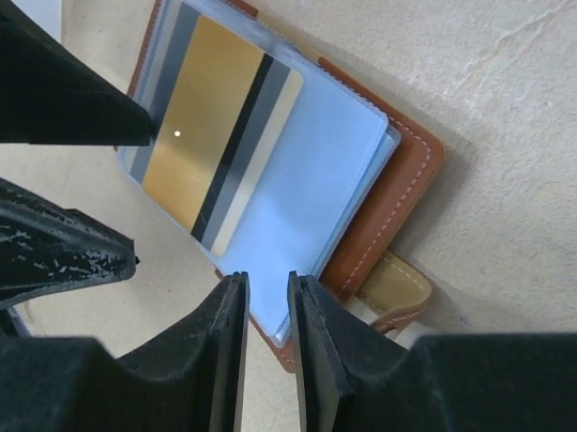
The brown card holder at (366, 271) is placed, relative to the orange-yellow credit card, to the right in this shot.
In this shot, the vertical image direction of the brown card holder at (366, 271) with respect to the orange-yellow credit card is down.
